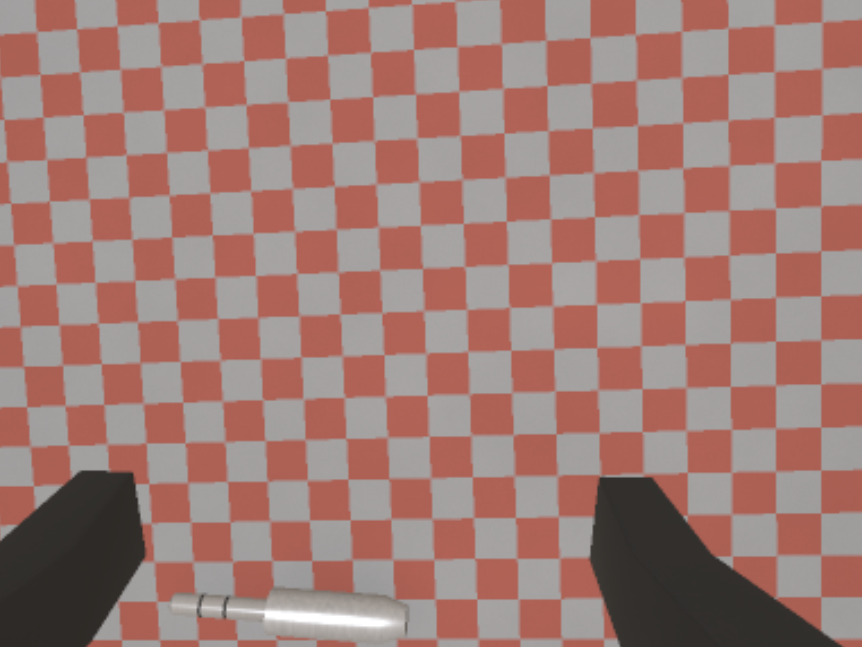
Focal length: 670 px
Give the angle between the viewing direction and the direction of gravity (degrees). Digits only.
4
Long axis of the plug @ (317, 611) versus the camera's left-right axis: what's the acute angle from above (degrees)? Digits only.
2
